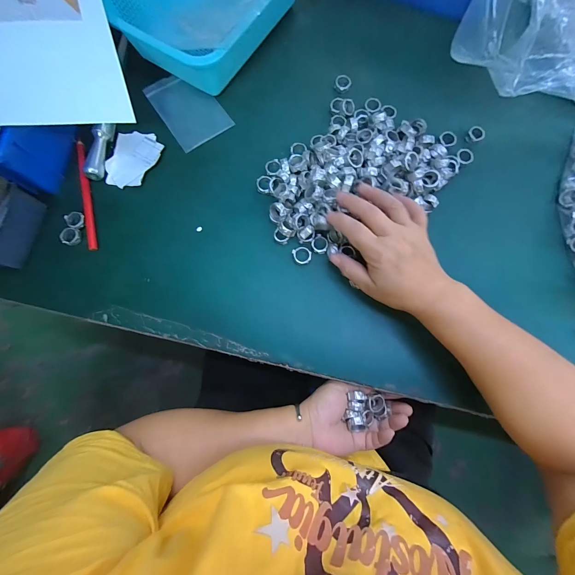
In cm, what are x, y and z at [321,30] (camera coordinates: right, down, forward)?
(5.2, -38.7, 40.2)

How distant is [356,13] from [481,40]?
7.19 inches

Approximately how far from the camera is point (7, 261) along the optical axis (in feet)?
1.015

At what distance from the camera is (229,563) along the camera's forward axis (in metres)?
0.142

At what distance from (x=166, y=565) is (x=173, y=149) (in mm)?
408

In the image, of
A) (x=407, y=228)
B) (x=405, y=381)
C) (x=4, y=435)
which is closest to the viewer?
(x=407, y=228)

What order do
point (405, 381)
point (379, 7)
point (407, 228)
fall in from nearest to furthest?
point (407, 228) → point (405, 381) → point (379, 7)

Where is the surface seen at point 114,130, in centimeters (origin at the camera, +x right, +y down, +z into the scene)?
(-23.3, -21.2, 35.9)

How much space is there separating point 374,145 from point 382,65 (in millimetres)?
156

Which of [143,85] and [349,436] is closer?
[349,436]

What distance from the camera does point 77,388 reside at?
107.0 cm

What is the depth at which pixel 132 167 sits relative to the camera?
0.354 m

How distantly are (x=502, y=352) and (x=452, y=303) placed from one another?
58 millimetres

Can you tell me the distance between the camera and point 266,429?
295mm

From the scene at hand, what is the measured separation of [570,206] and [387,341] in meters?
0.290

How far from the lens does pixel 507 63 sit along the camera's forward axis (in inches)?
13.76

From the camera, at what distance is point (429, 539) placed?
0.192m

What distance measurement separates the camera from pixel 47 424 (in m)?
1.177

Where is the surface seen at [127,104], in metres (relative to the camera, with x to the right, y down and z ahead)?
(-0.182, -0.209, 0.304)

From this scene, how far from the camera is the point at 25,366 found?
3.383ft

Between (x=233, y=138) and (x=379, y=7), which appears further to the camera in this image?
(x=379, y=7)

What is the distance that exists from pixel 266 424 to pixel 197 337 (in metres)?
0.127

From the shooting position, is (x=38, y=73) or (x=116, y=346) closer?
(x=38, y=73)
